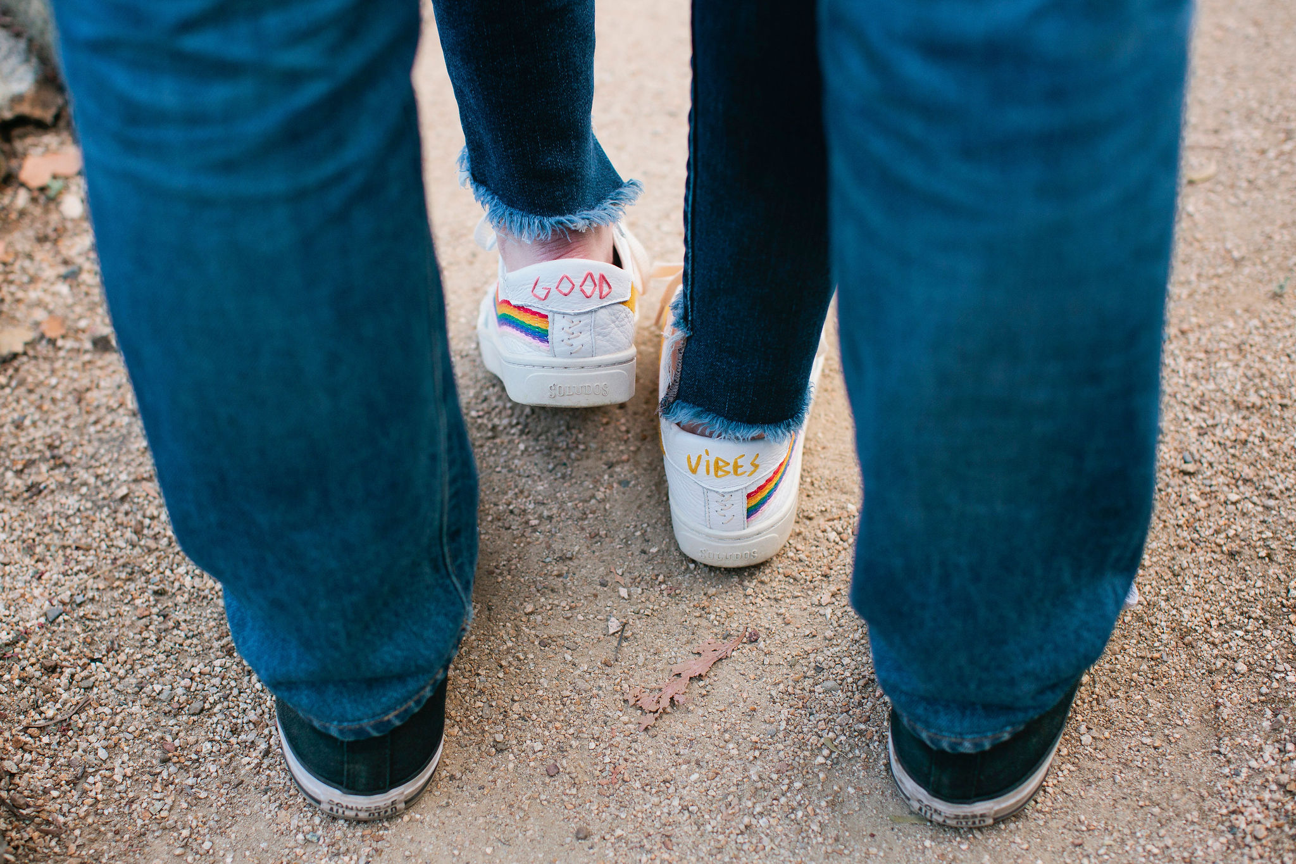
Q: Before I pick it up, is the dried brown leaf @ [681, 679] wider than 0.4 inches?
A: Yes.
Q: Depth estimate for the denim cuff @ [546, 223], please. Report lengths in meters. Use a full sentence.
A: The depth of the denim cuff @ [546, 223] is 0.735 meters.
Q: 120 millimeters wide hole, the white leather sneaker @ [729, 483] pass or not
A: Yes.
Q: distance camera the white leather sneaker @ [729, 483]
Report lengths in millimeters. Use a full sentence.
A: The range from the camera to the white leather sneaker @ [729, 483] is 705 millimeters.
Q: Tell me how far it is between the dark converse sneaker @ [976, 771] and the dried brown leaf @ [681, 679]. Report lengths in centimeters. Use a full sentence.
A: The 3D distance between the dark converse sneaker @ [976, 771] and the dried brown leaf @ [681, 679] comes to 17.7 centimeters.
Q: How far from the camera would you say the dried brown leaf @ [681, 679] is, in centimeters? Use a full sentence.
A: From the viewpoint of this photo, the dried brown leaf @ [681, 679] is 69.1 centimeters away.
